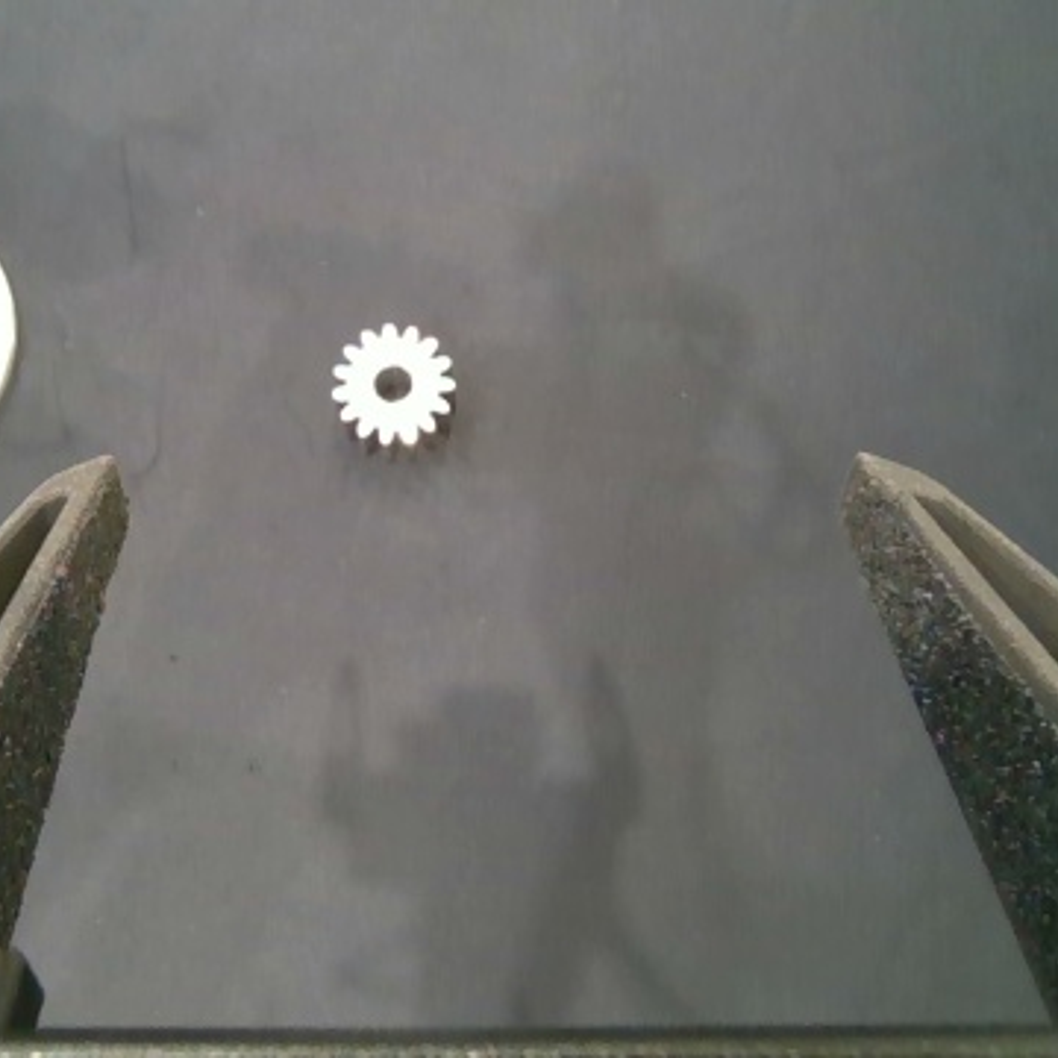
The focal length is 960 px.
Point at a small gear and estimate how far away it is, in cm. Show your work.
Position in the image: (398, 383)
Endpoints: (385, 445), (402, 329)
Span in the image = sqrt((402 - 385)^2 + (445 - 329)^2) = 117 px
Real span ≈ 4.8 cm
Distance from the camera = focal length * real span / span in the image = 960 * 4.8 / 117 = 39.4 cm
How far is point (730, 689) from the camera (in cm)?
39.4
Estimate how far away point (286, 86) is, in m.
0.443
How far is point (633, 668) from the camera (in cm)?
39.8
